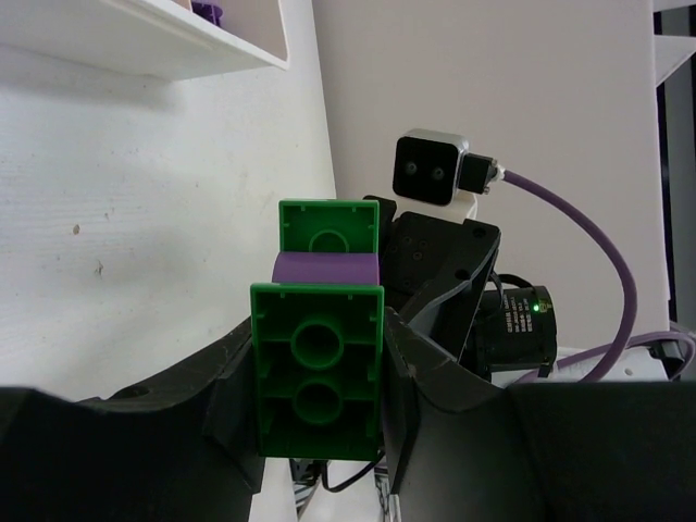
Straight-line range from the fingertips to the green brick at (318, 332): 4 centimeters.
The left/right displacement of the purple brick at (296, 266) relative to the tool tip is 1 centimeter to the left.
